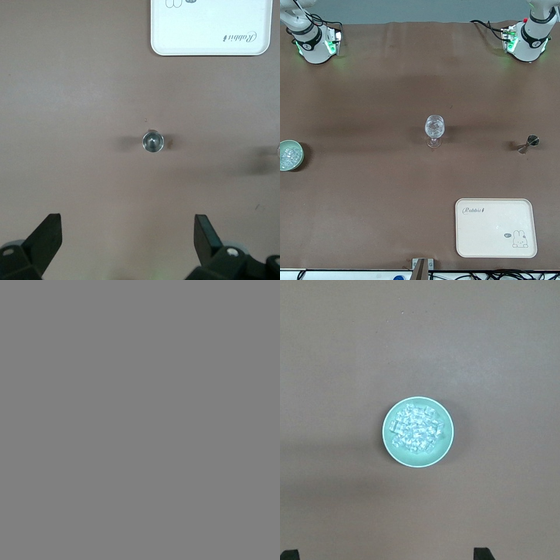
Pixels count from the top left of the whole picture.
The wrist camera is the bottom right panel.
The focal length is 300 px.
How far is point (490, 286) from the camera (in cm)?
57.2
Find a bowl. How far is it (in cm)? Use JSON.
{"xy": [419, 461], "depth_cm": 59.1}
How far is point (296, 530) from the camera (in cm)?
65.4
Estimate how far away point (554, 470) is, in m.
0.626
